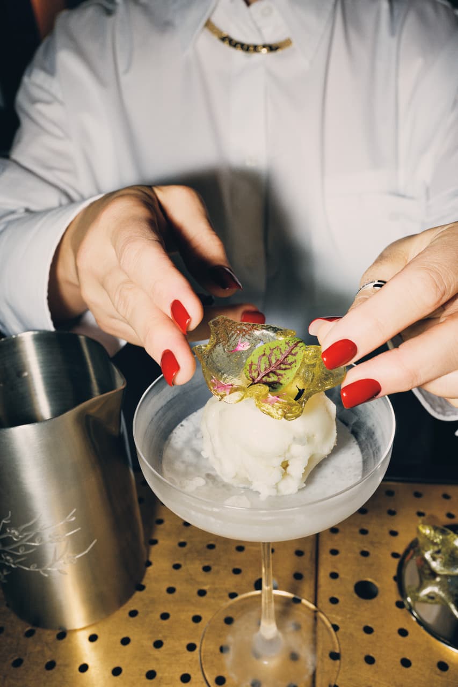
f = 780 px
Is the glass stem nearer the camera than the gold chain collar pin is? (Y/N)
=> Y
Is pixel x=429, y=432 nearer the camera than pixel x=20, y=285 is? (Y/N)
=> N
Does pixel x=188, y=31 sit beyond the 1000 mm mark from the camera? (Y/N)
=> N
Work out how far pixel x=249, y=97 is from the camera's viewpoint. [millimetres]
=> approximately 476 mm
How far off is the glass stem located at x=267, y=595 from pixel x=429, y=432? [millimetres]
=> approximately 212 mm
Distance from pixel x=249, y=97 to the gold chain collar pin located at x=244, y=45? [millimetres]
=> approximately 30 mm
For the log: distance between pixel x=20, y=285 and pixel x=188, y=31? [millimetres]
=> approximately 184 mm
